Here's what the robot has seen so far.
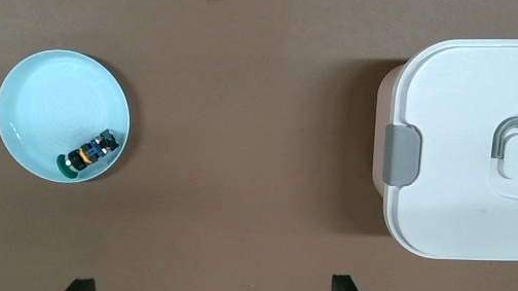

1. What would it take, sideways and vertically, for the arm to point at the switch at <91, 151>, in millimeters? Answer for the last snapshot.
Shift 191 mm left and 5 mm up.
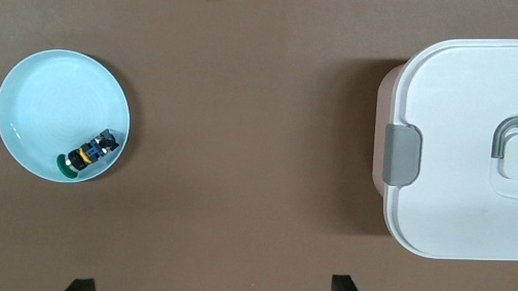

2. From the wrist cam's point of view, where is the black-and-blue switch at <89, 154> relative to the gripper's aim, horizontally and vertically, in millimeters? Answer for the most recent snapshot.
You'd go 194 mm left and 1 mm up.
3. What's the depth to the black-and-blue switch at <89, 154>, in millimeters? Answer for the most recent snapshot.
Estimated at 534 mm.
